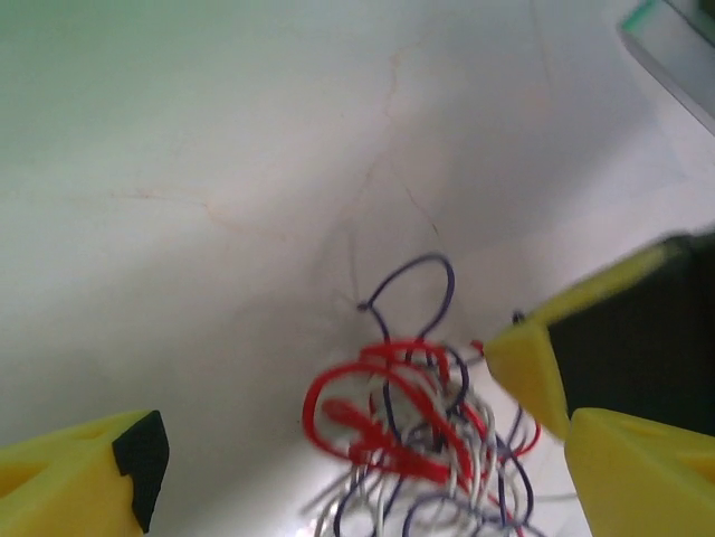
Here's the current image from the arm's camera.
camera to pixel x=583, y=154 distance pls
[cm] Roughly is fine.
Answer: roughly 24 cm
camera to pixel x=561, y=458 distance pls
[cm] Roughly is fine.
Answer: roughly 18 cm
camera to pixel x=6, y=178 distance pls
[cm] Roughly is fine.
Answer: roughly 11 cm
camera to pixel x=473, y=169 distance pls
[cm] Roughly is fine.
Answer: roughly 20 cm
camera to pixel x=526, y=480 distance pls
[cm] Roughly is fine.
Answer: roughly 17 cm
camera to pixel x=55, y=402 distance pls
[cm] Roughly is fine.
Answer: roughly 11 cm
How far does pixel x=561, y=458 sit from pixel x=55, y=402 in cm? Roughly is fine.
Answer: roughly 18 cm
depth from camera for pixel x=558, y=122
[cm] Roughly is fine.
Answer: roughly 23 cm
